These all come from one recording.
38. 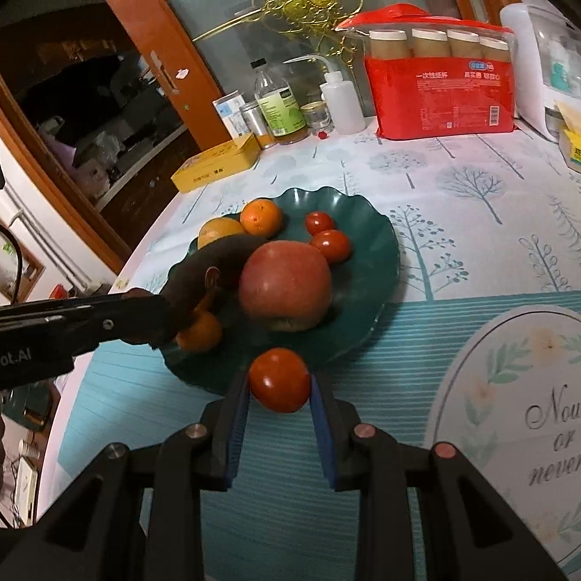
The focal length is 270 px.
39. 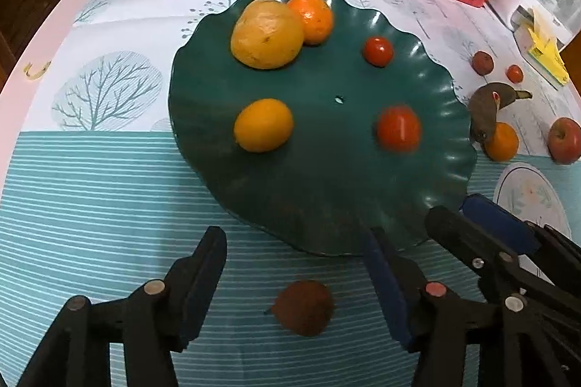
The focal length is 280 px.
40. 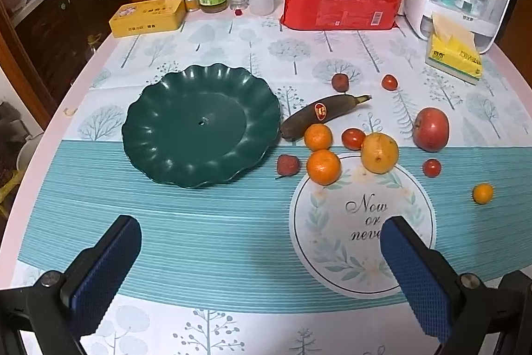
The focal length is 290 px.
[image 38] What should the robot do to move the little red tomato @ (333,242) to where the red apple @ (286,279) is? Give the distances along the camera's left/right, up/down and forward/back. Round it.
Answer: 4 centimetres to the left, 4 centimetres down, 5 centimetres back
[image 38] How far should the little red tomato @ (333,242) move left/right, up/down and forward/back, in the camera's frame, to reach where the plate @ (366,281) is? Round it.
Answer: 2 centimetres to the right, 3 centimetres down, 2 centimetres back
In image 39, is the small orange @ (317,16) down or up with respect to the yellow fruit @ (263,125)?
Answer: up
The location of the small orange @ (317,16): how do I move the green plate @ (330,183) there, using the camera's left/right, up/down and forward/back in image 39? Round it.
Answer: 0 centimetres to the left, 13 centimetres up, 3 centimetres forward
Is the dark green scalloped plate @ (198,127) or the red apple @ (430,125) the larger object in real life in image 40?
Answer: the dark green scalloped plate
